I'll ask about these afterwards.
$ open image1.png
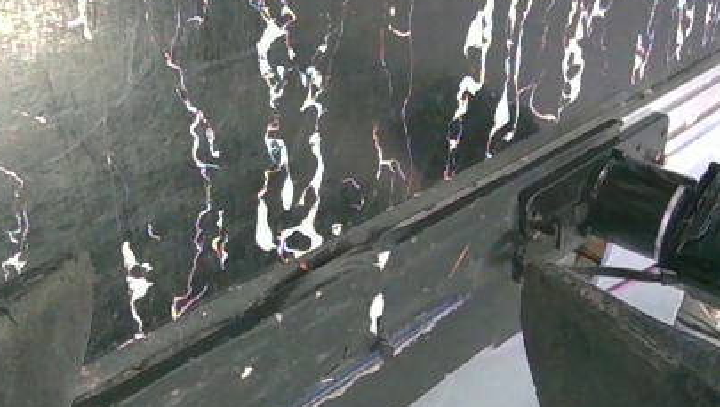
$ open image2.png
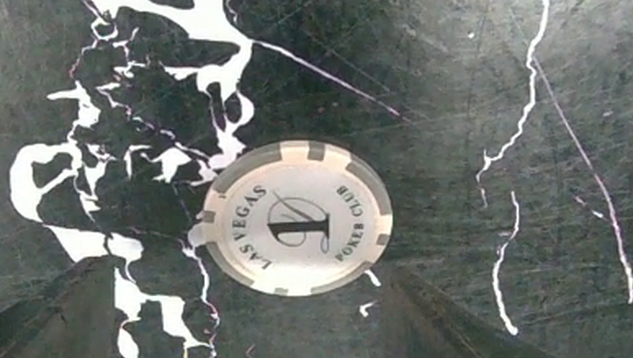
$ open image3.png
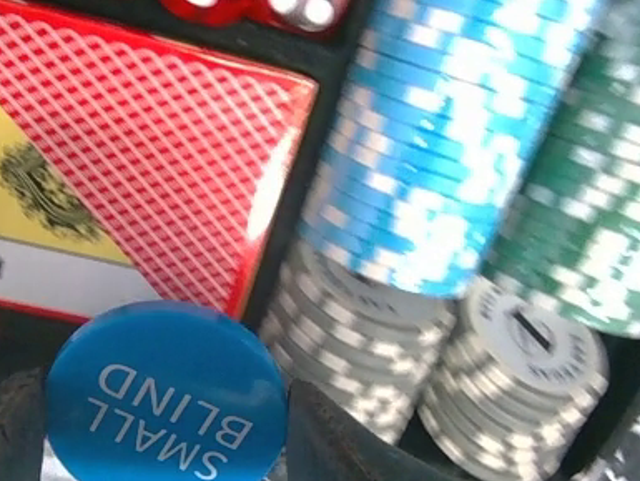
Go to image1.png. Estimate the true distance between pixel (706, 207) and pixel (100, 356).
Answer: about 37.5 centimeters
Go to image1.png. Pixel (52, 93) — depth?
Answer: about 24.5 centimeters
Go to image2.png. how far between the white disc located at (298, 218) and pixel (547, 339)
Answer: about 7.4 centimeters
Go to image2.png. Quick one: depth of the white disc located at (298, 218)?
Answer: about 15.0 centimeters
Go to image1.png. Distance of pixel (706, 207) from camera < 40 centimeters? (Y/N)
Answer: N
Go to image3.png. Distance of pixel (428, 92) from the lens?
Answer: about 13.9 centimeters
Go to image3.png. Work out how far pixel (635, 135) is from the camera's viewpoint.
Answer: about 15.3 centimeters
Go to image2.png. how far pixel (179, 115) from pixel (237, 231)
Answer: about 3.1 centimeters
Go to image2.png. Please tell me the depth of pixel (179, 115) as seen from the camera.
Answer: about 13.5 centimeters
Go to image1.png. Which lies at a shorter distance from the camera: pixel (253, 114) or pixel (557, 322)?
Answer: pixel (557, 322)
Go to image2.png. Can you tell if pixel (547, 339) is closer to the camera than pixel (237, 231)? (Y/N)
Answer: N
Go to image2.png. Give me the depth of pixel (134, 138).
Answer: about 13.8 centimeters
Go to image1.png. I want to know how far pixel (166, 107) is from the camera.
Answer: about 28.0 centimeters
